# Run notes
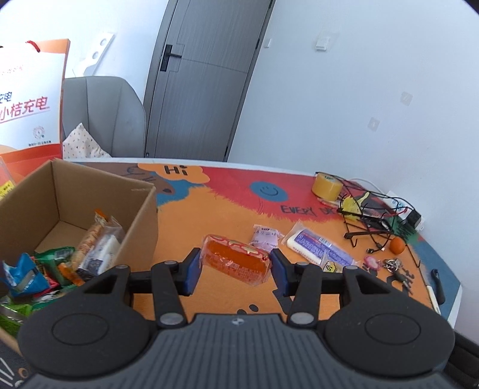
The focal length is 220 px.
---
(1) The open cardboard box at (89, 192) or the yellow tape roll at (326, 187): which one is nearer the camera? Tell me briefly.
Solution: Going with the open cardboard box.
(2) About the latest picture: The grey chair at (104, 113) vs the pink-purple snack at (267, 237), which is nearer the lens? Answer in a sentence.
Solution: I'd say the pink-purple snack.
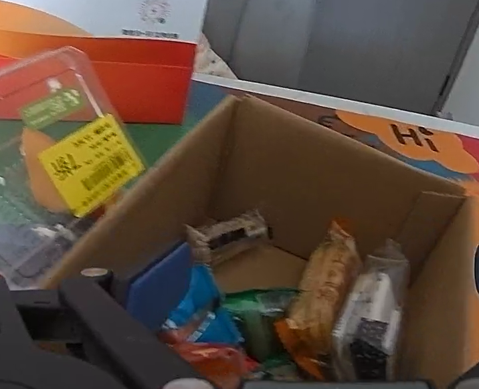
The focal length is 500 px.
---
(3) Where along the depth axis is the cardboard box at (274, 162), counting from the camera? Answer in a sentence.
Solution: Its depth is about 30.6 centimeters.
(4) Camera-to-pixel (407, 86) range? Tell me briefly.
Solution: Estimated at 207.4 centimeters.
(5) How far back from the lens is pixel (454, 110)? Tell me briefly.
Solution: 199.1 centimeters, roughly.
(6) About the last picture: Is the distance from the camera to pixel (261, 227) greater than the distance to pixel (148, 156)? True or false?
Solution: False
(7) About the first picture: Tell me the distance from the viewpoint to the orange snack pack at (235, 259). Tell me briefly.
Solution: 13.4 centimeters, roughly.
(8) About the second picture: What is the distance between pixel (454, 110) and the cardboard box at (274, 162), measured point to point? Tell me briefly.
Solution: Around 193.9 centimeters, point to point.
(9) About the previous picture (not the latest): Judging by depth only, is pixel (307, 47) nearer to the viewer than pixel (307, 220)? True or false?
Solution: False
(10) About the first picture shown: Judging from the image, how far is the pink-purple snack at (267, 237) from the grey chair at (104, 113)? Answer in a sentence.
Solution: I get 81.4 centimeters.
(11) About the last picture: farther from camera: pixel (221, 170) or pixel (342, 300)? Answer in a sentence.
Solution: My answer is pixel (221, 170).
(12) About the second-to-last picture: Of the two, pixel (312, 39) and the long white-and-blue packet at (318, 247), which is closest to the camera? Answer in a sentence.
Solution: It's the long white-and-blue packet at (318, 247).
